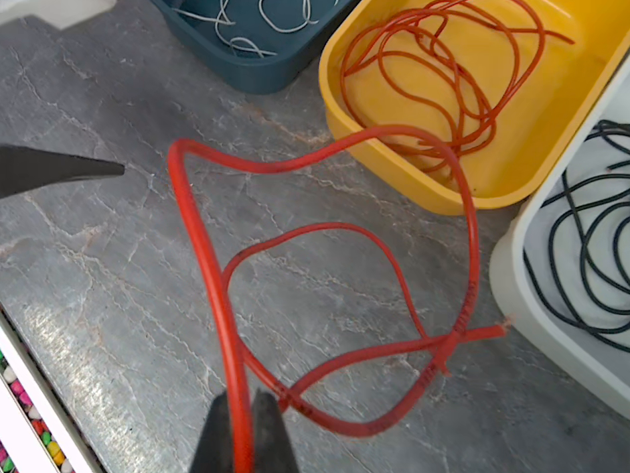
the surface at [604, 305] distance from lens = 35.9 centimetres
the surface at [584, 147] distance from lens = 38.4 centimetres
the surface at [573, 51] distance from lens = 40.3 centimetres
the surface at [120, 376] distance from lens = 32.2 centimetres
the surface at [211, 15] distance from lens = 38.6 centimetres
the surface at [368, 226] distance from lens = 36.2 centimetres
